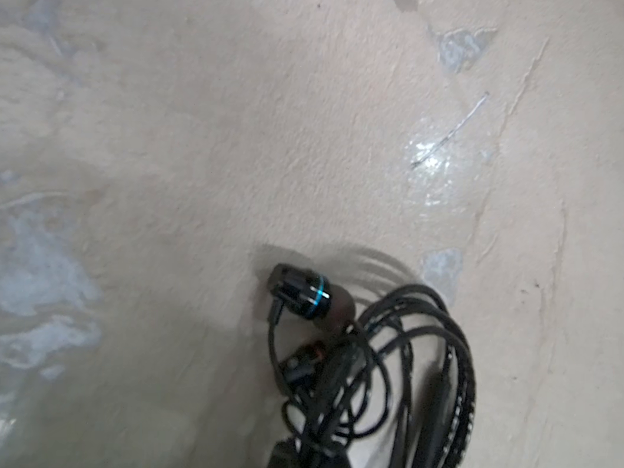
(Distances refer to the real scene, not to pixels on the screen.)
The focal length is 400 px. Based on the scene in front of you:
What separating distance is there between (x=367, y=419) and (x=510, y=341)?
5.8cm

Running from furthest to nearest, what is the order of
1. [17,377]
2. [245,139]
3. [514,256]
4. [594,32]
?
1. [594,32]
2. [514,256]
3. [245,139]
4. [17,377]

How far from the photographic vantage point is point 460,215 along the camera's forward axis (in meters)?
0.126

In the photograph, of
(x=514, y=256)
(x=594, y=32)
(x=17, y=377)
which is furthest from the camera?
(x=594, y=32)

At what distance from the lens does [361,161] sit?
0.113 metres

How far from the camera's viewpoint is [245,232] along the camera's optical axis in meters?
0.099

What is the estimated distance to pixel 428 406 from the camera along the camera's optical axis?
11.8cm

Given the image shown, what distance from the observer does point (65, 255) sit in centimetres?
8.4

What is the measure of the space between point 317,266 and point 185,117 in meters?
0.048

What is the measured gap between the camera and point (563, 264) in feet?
0.472

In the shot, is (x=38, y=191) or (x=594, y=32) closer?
(x=38, y=191)

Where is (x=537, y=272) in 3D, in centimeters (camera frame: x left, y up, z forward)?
(-7.9, -1.3, 13.8)

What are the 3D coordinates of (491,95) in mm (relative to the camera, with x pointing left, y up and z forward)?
(-60, 44, 133)

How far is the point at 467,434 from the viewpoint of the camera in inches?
4.54

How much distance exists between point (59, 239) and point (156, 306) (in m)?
0.024

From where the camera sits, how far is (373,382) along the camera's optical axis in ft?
0.363

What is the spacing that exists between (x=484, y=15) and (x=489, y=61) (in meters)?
0.015

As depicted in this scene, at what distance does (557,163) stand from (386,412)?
10.5 cm

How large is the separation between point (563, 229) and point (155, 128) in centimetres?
14.0

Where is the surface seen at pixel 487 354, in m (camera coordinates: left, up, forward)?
(-0.057, -0.037, 0.129)

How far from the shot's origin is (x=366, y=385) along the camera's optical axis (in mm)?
105
